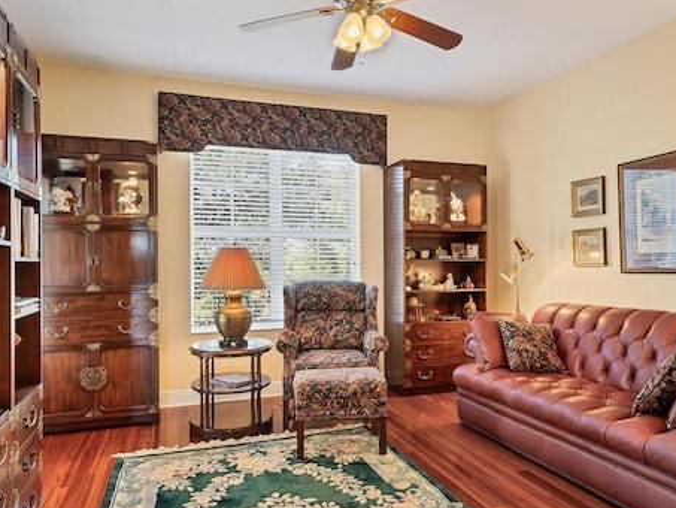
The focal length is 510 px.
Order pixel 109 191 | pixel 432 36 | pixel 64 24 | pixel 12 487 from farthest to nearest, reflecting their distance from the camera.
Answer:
pixel 109 191, pixel 64 24, pixel 432 36, pixel 12 487

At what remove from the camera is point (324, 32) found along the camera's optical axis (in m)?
3.58

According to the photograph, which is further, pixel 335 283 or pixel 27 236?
pixel 335 283

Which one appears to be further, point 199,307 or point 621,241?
point 199,307

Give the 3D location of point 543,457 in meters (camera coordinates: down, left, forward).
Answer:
(1.17, -1.19, 2.85)

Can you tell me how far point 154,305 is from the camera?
158 inches

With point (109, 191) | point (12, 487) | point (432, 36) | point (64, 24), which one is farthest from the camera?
point (109, 191)

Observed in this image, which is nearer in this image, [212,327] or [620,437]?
[620,437]

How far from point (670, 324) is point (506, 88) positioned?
2.70m

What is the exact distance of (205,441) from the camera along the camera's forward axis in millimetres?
3502

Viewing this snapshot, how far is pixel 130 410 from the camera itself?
3908 mm

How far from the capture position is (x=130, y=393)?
3925 millimetres

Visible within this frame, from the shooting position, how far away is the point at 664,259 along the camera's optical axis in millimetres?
3442

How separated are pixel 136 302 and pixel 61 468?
1279 mm

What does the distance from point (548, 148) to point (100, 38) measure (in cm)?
373

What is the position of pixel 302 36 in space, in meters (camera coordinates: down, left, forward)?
(-1.53, 0.25, 3.64)

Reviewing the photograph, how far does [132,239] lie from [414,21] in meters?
2.63

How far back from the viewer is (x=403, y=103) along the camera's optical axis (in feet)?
17.0

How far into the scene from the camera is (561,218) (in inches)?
174

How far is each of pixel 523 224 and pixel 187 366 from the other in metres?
3.42

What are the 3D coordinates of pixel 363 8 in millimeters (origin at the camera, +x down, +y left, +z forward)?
(-1244, -131, 2614)

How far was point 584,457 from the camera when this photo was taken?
2.57m

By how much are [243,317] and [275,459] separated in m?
1.11
